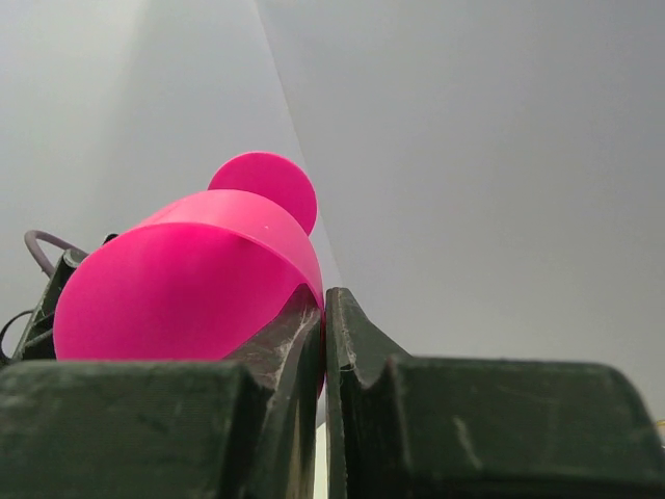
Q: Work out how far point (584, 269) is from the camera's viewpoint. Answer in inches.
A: Around 23.2 in
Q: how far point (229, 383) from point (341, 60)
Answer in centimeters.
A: Around 79.9 cm
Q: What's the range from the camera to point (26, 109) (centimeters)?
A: Around 59.1 cm
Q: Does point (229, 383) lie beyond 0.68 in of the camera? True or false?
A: True
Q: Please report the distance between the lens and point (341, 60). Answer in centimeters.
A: Around 74.9 cm
